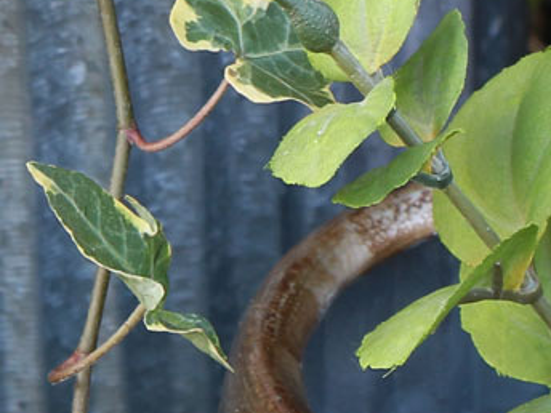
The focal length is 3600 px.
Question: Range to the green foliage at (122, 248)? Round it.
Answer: It's 90 centimeters away.

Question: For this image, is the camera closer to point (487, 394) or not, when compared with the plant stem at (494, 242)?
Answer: no

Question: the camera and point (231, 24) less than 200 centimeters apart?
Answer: yes

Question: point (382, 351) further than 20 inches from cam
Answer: yes

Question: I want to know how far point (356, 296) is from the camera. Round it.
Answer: Estimated at 102 centimeters.

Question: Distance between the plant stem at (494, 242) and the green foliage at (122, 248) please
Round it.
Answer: 9 centimeters

